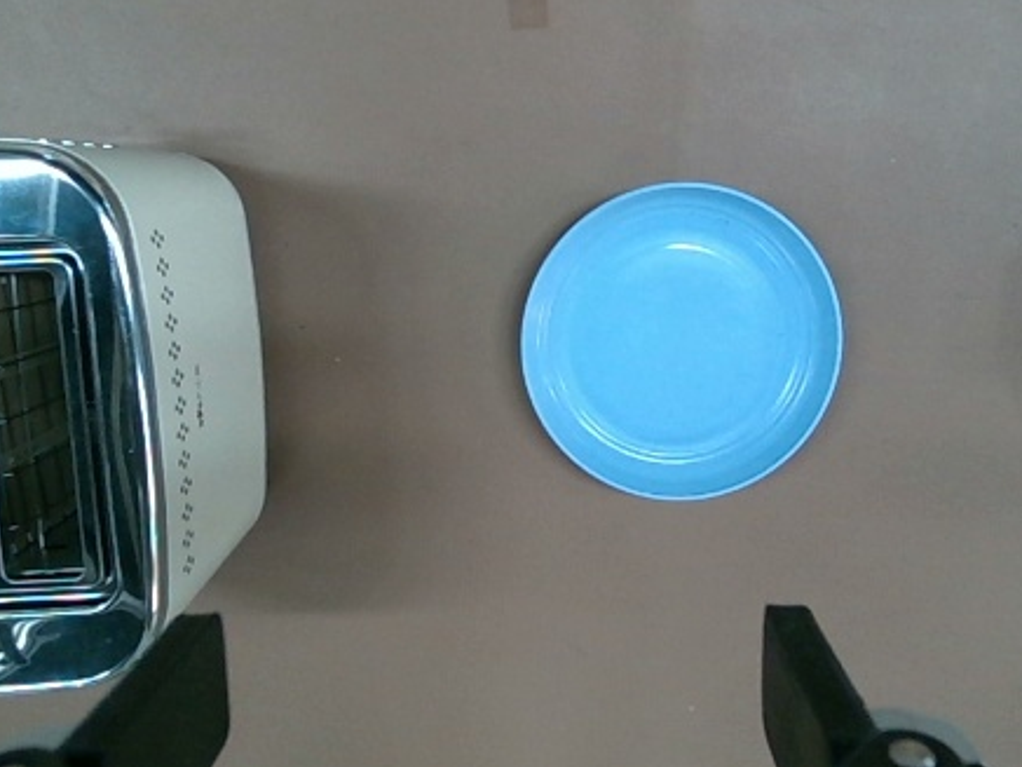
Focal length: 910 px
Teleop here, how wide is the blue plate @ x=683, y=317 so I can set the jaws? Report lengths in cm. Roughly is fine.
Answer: It measures about 20 centimetres.
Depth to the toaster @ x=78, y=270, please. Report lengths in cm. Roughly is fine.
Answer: The depth is 39 centimetres.
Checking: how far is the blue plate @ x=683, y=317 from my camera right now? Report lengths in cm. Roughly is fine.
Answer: The blue plate @ x=683, y=317 sits about 57 centimetres away.
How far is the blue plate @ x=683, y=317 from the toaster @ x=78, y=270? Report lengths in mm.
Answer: That's roughly 340 millimetres.
